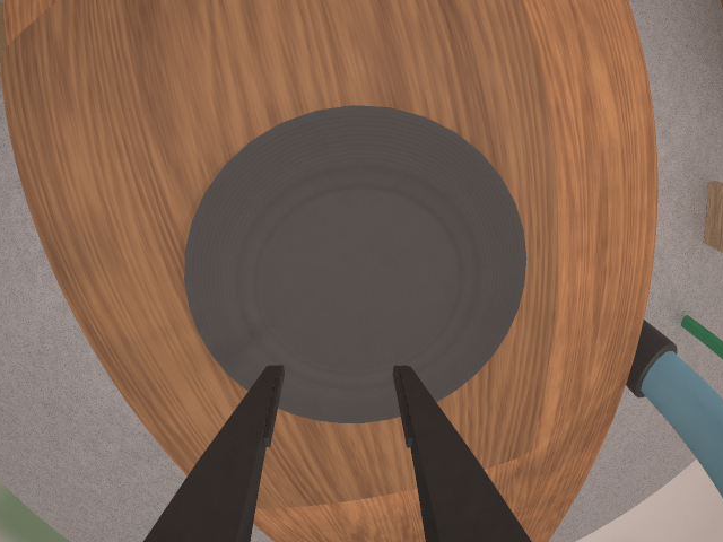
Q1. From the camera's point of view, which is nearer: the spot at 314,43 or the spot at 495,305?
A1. the spot at 314,43

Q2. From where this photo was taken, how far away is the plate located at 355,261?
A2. 229 millimeters

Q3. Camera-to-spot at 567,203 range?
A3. 233 millimeters

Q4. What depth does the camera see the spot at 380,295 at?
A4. 241 millimeters

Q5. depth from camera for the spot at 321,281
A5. 232 millimeters

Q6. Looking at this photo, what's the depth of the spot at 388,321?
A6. 250 millimeters

